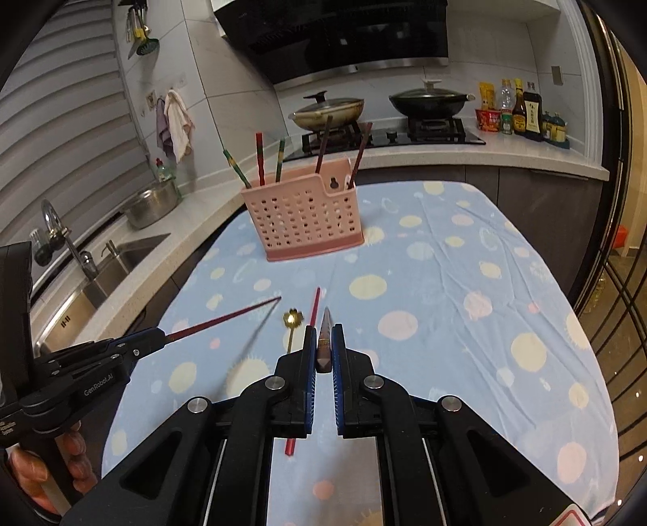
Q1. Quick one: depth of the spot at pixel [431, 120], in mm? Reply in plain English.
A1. The distance between the lens and the spot at pixel [431, 120] is 791 mm.

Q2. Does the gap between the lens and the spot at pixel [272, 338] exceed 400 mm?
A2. No.

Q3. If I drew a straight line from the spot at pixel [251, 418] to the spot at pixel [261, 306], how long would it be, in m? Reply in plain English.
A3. Between the spot at pixel [251, 418] and the spot at pixel [261, 306], the distance is 0.321 m.

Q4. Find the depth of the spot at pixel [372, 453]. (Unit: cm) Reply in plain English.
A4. Seen from the camera, the spot at pixel [372, 453] lies at a depth of 18.1 cm.

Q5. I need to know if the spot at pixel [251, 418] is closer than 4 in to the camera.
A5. Yes.

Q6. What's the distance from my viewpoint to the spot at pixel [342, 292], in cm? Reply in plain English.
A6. Measured from the camera, the spot at pixel [342, 292] is 35.7 cm away.

